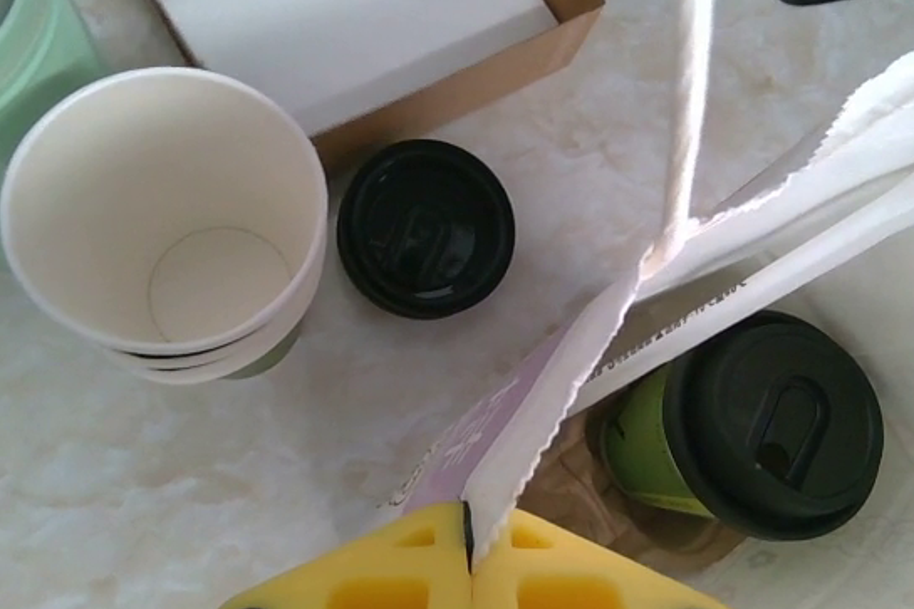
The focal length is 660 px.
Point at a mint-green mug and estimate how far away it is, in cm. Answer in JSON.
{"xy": [10, 61], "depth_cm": 19.6}
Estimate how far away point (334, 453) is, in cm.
33.1
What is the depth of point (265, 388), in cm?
33.2
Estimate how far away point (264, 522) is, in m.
0.32
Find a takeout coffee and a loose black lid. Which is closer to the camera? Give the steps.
Takeout coffee: pixel (758, 432), depth ≈ 23.4 cm
Loose black lid: pixel (426, 225), depth ≈ 34.5 cm
Depths: 23.4 < 34.5
Closer to the camera: takeout coffee
